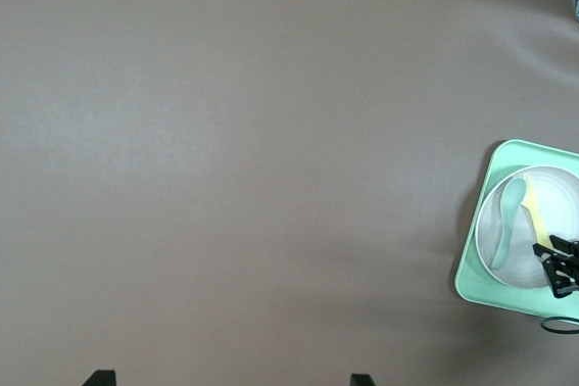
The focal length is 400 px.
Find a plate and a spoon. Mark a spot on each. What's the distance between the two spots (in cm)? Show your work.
Plate: at (558, 186), depth ≈ 63.1 cm
Spoon: at (513, 195), depth ≈ 63.1 cm
Difference across the image ≈ 7.5 cm
Depth difference = 63.1 - 63.1 = 0.0 cm
Straight-line distance = √(difference across the image² + depth difference²) = √(7.5² + 0.0²) = 7.5 cm
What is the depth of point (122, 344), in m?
0.644
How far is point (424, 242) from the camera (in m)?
0.641
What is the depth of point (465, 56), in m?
0.606
